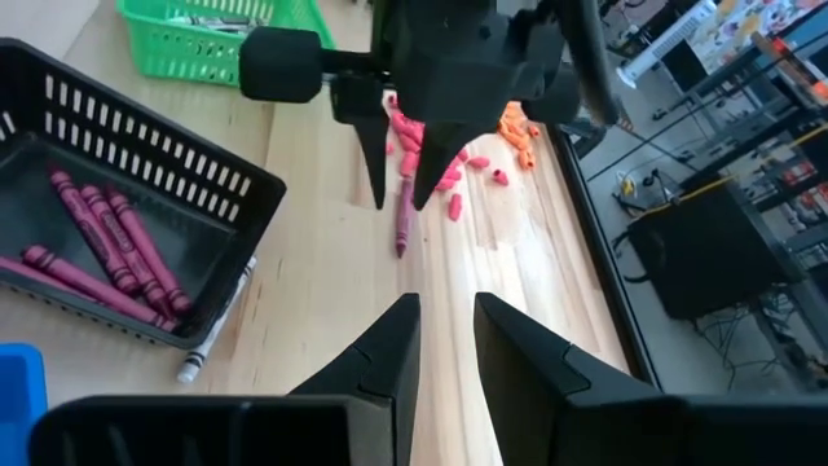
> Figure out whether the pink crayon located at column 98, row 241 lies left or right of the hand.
Left
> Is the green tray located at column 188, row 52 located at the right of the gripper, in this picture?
No
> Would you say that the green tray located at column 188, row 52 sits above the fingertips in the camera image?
Yes
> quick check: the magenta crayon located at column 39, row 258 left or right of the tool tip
Left
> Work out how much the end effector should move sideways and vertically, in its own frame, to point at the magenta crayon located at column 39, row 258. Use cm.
Left by 19.7 centimeters, down by 2.7 centimeters
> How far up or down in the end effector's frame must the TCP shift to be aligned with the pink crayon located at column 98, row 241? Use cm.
Down by 2.6 centimeters
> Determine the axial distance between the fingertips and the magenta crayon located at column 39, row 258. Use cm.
9.3 centimeters
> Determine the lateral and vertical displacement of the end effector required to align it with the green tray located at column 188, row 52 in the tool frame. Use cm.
Left by 17.3 centimeters, up by 7.5 centimeters
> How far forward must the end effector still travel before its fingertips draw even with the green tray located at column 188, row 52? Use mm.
229 millimeters
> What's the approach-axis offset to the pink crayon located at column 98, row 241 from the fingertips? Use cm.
11.5 centimeters
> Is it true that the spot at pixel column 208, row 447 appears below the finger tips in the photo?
Yes
